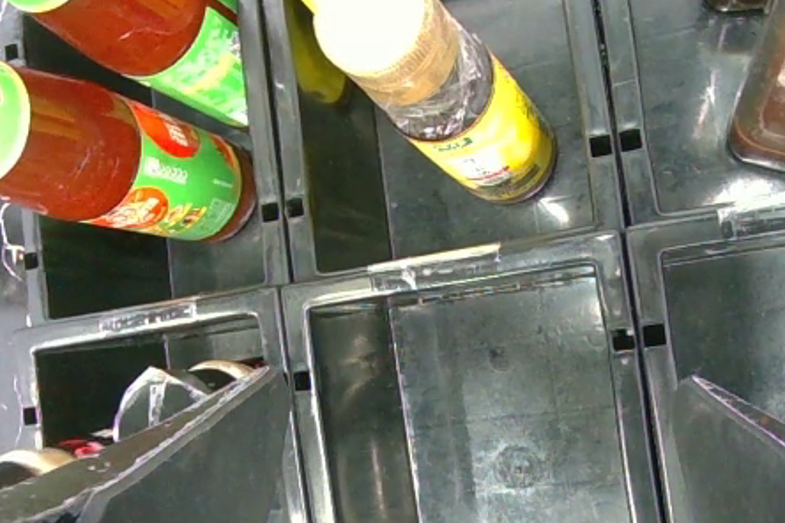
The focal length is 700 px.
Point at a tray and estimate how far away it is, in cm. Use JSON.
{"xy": [471, 423], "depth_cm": 30.8}
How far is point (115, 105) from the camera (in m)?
0.256
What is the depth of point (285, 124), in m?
0.255
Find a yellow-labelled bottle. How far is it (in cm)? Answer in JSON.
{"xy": [448, 94], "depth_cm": 19.1}
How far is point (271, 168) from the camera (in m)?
0.255
